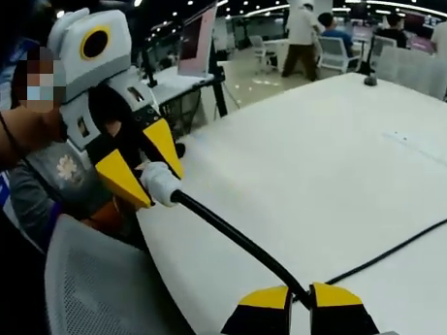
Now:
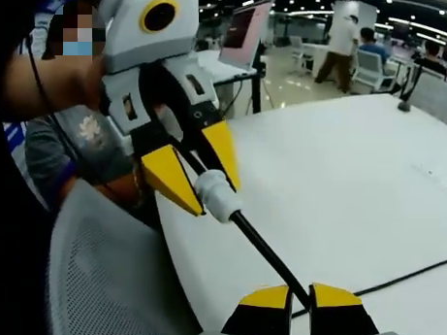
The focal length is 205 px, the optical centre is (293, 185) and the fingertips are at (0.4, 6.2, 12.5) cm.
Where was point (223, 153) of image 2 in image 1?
[163, 147]
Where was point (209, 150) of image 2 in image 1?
[151, 146]
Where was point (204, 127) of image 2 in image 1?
[145, 128]
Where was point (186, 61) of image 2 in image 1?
[127, 76]
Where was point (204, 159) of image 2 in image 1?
[149, 157]
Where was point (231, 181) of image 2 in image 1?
[173, 169]
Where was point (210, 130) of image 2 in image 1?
[151, 129]
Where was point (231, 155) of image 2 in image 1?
[171, 148]
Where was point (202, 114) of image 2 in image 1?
[142, 117]
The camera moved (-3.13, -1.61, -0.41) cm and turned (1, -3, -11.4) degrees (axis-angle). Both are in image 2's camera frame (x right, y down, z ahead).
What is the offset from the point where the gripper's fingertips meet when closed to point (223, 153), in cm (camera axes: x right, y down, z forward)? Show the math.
In image 1: (163, 147)
Lens distortion: too large to triangulate
Depth ≈ 13.3 cm
Right of the camera ≈ -4.8 cm
Down from the camera ≈ -2.2 cm
From the fingertips = (right, down, depth) - fingertips = (-4.8, -2.2, 13.3) - (0.4, 6.2, 12.5) = (-5.2, -8.4, 0.8) cm
Between the fingers? no
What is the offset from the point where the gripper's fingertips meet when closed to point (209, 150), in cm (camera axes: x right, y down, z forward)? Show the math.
In image 1: (151, 146)
Lens distortion: too large to triangulate
Depth ≈ 13.2 cm
Right of the camera ≈ -5.8 cm
Down from the camera ≈ -2.5 cm
From the fingertips = (right, down, depth) - fingertips = (-5.8, -2.5, 13.2) - (0.4, 6.2, 12.5) = (-6.2, -8.7, 0.7) cm
Between the fingers? no
